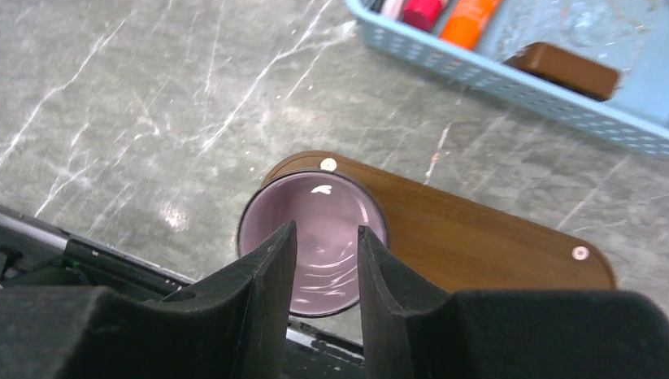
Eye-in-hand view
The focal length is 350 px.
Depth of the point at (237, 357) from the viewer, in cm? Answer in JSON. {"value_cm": 6.5}
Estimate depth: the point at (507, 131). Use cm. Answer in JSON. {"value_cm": 30.5}
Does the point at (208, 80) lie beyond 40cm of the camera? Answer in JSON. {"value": false}
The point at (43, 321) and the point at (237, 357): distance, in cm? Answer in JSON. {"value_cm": 3.9}
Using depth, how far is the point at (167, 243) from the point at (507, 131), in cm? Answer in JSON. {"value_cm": 32.5}
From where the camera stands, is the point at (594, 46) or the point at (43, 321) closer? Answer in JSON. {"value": "point at (43, 321)"}
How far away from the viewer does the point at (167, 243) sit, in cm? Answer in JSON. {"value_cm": 33.1}
